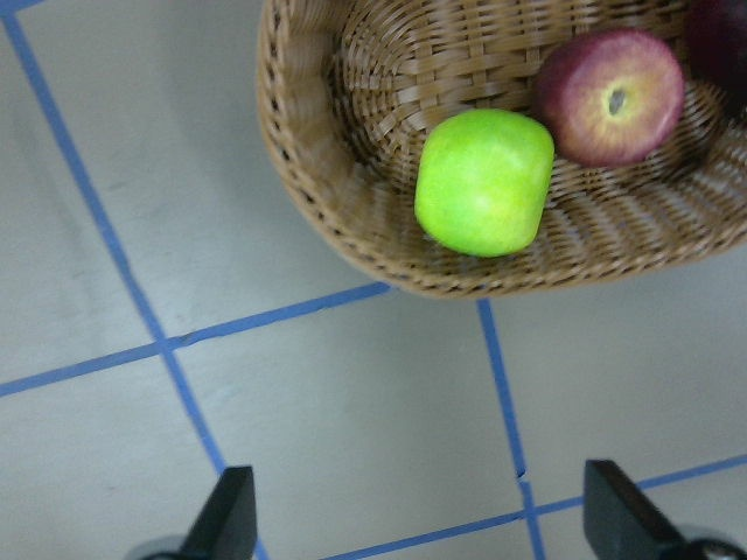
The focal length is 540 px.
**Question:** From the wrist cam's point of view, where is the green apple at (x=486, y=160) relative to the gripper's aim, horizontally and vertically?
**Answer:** Just 4.4 centimetres right and 10.5 centimetres up.

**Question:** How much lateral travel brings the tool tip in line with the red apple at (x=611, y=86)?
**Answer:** Roughly 10.6 centimetres right for the red apple at (x=611, y=86).

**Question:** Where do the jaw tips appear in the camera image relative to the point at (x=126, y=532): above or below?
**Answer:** The jaw tips appear above the point at (x=126, y=532) in the camera image.

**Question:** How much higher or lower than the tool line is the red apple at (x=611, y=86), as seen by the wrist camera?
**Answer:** Looks like 14.1 centimetres up.

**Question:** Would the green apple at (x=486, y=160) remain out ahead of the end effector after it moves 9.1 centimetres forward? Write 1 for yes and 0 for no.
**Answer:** 1

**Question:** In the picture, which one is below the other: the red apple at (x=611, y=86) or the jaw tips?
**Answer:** In the picture, the jaw tips are below the red apple at (x=611, y=86).

